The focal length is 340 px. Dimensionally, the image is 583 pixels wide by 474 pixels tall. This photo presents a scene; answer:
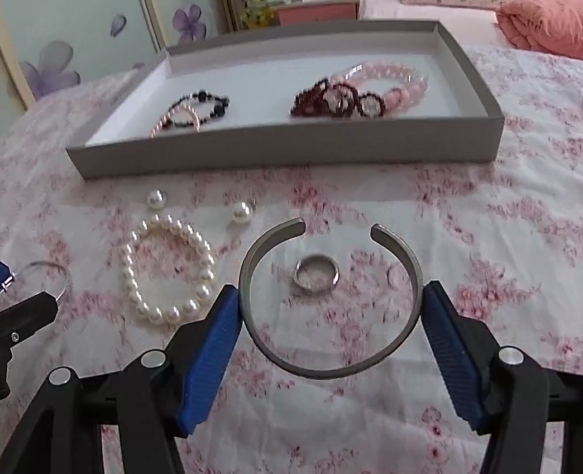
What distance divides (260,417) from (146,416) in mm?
76

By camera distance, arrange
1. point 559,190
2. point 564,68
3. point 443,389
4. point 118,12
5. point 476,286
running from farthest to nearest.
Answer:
point 118,12, point 564,68, point 559,190, point 476,286, point 443,389

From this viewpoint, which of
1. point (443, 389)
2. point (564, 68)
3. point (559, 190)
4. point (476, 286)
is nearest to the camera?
point (443, 389)

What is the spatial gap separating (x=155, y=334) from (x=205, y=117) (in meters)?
0.18

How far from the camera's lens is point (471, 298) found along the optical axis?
0.458ft

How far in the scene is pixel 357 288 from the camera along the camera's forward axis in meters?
0.16

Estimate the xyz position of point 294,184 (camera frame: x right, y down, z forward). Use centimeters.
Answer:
(0.1, -3.2, 20.7)

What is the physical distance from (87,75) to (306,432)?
1331 millimetres

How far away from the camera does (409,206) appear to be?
7.09 inches

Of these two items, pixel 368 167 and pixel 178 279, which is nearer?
pixel 178 279

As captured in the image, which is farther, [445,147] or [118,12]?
[118,12]

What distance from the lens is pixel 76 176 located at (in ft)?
0.89

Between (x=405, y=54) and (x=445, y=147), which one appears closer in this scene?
(x=445, y=147)

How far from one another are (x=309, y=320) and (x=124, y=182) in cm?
18.4

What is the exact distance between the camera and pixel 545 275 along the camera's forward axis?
0.441 feet

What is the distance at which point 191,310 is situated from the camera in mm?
161

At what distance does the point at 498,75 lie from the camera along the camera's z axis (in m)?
0.26

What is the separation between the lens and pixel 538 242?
147mm

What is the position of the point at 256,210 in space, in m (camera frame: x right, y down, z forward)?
(-0.021, -0.015, 0.200)

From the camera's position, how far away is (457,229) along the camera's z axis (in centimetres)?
16.4

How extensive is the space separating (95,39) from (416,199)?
4.414ft

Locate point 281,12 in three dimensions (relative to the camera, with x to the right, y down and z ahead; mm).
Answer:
(-87, -1220, 1605)

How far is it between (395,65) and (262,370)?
266 mm
